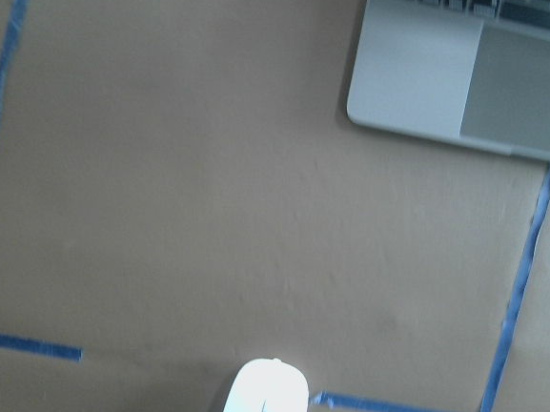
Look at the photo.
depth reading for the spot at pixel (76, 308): 30.7 cm
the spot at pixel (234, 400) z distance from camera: 30.2 cm
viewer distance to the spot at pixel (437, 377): 33.9 cm
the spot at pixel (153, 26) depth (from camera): 29.9 cm
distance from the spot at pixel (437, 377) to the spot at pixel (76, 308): 27.0 cm
